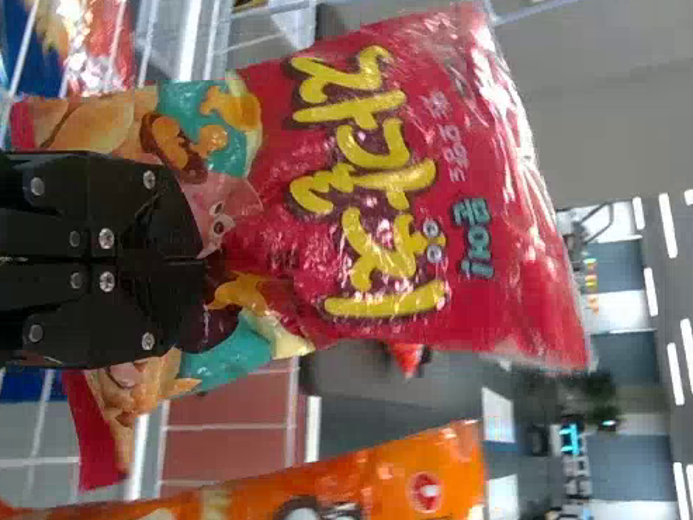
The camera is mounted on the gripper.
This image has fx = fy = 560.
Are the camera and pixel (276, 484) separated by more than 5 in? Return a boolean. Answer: True
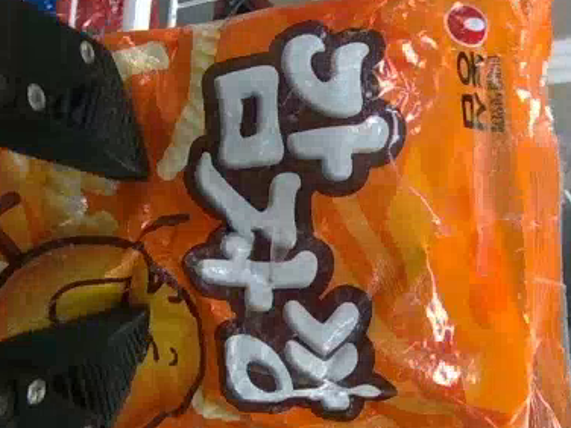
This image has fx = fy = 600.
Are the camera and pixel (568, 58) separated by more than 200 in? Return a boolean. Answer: False
